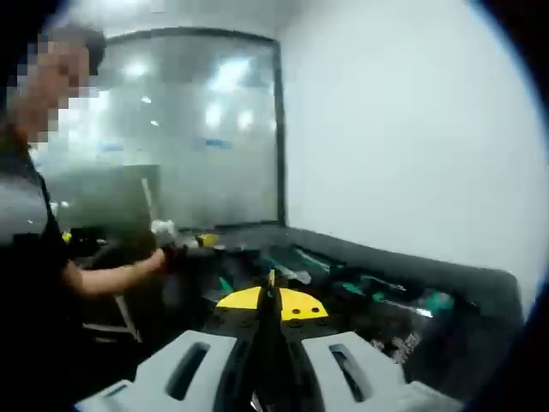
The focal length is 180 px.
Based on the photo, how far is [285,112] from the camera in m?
1.079

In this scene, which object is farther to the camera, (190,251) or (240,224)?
(240,224)

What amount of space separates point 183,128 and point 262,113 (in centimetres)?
51.5

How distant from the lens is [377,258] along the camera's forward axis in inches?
17.53

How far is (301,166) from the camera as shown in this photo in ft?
3.189

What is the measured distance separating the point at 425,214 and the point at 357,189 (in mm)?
295

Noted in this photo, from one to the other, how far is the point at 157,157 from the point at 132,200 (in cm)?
28.3

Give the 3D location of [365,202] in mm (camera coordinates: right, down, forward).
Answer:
(346, -14, 614)

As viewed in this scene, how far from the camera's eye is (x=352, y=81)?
1.854 ft

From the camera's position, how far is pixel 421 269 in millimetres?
315

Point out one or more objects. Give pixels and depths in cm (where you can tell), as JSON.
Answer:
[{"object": "toolbox", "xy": [360, 287], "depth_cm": 28.4}, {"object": "person", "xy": [35, 257]}]

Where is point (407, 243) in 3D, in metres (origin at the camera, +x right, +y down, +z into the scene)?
(0.434, 0.118, 0.462)

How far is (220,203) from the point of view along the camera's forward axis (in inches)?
40.86

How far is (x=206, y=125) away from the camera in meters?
0.951

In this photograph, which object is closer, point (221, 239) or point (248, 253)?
point (248, 253)

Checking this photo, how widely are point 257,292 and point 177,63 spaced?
4.555 feet

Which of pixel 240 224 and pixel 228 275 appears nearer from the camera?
pixel 228 275

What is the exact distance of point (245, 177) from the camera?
108.4cm
